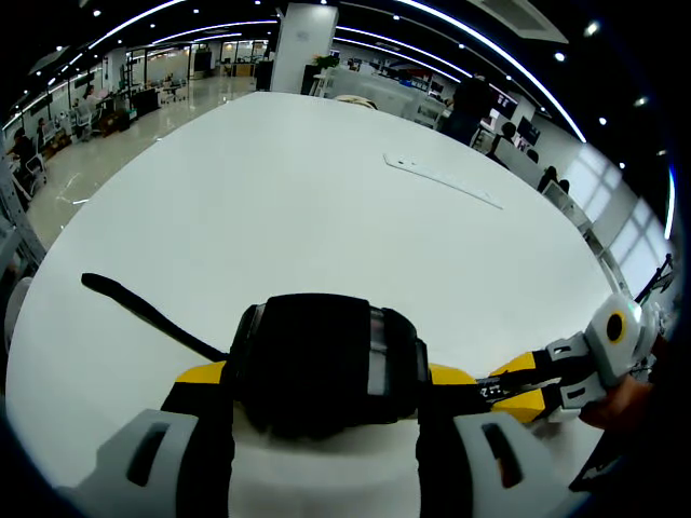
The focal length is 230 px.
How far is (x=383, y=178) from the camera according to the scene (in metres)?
0.325

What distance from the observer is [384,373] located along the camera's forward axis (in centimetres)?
6.8

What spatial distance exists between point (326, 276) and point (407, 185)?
0.233 m

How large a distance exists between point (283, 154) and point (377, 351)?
1.052 ft

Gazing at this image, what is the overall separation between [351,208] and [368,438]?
0.728 feet

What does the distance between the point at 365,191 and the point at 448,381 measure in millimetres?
251

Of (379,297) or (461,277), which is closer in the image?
(379,297)

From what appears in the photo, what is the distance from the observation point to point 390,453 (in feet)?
0.339

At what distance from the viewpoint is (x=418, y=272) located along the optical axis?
0.211 metres

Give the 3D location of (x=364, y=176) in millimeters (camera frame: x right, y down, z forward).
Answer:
(41, -127, 314)

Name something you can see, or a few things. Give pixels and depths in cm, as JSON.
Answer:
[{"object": "black tape measure case", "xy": [325, 362], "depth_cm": 6.6}]

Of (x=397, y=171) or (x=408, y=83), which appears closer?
(x=397, y=171)

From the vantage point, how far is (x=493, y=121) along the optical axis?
243.8cm

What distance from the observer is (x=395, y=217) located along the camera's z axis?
10.31 inches

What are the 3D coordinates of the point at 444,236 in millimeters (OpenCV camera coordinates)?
(136, -33, 262)

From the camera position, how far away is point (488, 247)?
27.9 cm

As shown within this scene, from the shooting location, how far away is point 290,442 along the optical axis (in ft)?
0.328

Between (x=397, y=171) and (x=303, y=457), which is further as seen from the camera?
(x=397, y=171)
